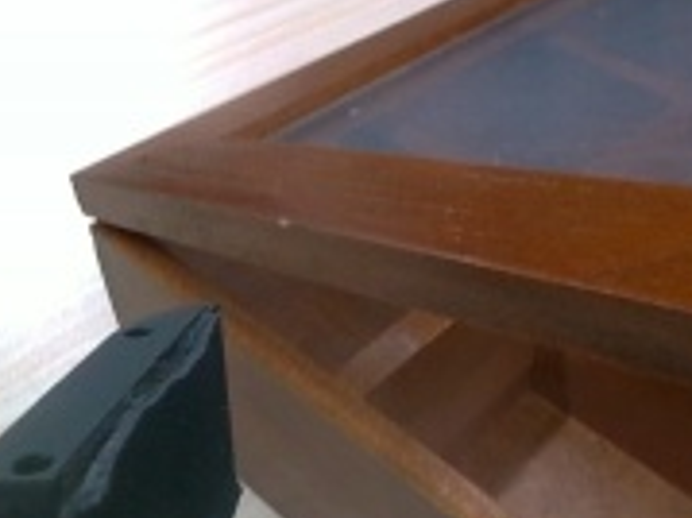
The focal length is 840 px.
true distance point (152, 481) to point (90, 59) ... 273 millimetres.
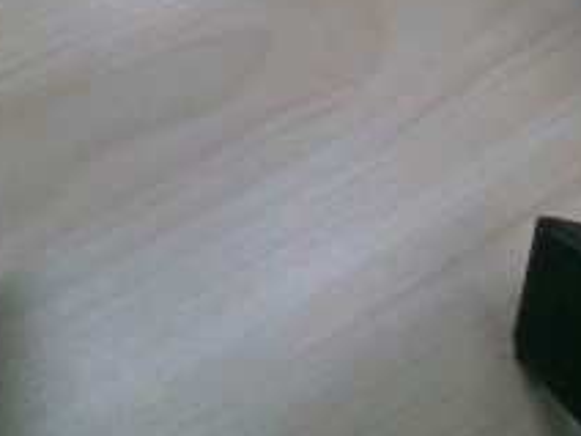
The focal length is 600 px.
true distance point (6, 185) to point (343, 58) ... 77 millimetres.
